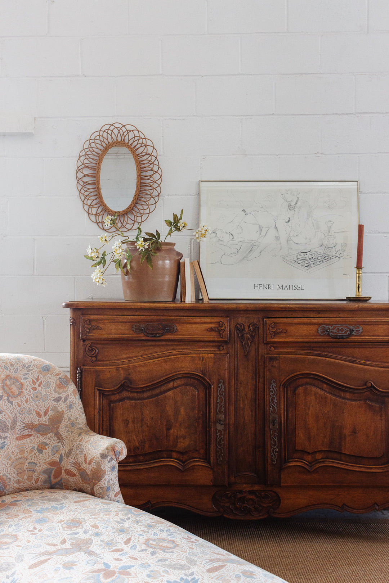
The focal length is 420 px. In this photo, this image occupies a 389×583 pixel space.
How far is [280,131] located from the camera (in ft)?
6.82

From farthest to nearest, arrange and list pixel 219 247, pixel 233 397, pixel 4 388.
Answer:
pixel 219 247, pixel 233 397, pixel 4 388

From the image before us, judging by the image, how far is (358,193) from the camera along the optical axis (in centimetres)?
206

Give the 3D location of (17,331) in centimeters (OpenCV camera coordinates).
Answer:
(-90, 20, 212)

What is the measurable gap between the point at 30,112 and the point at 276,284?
1510mm

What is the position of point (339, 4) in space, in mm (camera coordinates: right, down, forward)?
(716, -1417, 2062)

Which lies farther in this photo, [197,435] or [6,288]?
[6,288]

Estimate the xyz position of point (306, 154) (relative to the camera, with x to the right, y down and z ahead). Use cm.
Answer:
(56, -68, 208)

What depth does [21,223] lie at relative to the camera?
6.97 ft

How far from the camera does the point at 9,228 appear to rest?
212 cm

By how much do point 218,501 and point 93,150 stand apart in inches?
67.5

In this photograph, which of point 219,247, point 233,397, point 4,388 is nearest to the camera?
point 4,388

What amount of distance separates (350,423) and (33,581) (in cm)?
122

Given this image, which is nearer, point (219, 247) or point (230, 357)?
point (230, 357)

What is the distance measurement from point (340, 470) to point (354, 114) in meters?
1.65

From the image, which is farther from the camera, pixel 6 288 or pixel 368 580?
pixel 6 288

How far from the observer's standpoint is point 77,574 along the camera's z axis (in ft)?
2.63

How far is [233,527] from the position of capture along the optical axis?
1.82 m

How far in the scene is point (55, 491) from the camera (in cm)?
120

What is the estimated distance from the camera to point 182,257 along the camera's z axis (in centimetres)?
201

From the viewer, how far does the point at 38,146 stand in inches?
83.3

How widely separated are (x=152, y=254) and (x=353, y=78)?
1.36 metres

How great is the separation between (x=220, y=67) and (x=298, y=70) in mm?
389
